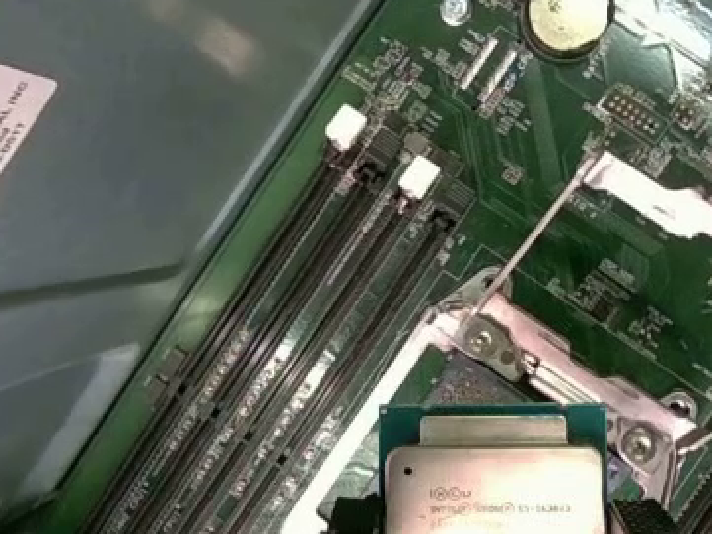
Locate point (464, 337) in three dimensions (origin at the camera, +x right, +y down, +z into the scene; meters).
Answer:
(0.027, 0.017, 0.190)

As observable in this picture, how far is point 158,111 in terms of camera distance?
13.1 cm

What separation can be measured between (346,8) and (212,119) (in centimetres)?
5.0

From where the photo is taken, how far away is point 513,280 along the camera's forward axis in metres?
0.19

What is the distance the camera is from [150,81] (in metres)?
0.12

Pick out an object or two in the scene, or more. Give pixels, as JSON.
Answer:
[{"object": "thin locking lever", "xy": [529, 243]}]

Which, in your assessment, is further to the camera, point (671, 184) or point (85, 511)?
point (85, 511)

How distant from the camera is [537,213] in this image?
0.19m

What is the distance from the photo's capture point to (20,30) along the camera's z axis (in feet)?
0.29

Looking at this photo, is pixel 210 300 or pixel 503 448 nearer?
pixel 503 448

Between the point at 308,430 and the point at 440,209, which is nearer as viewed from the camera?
the point at 440,209

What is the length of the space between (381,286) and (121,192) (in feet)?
0.25

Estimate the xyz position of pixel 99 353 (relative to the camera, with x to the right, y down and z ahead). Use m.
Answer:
(-0.058, 0.020, 0.189)

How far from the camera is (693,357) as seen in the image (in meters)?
0.19

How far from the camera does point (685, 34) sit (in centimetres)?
18.2

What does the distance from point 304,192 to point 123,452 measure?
8.2 cm

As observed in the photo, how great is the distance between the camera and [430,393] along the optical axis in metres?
0.20

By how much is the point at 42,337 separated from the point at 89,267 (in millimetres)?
16
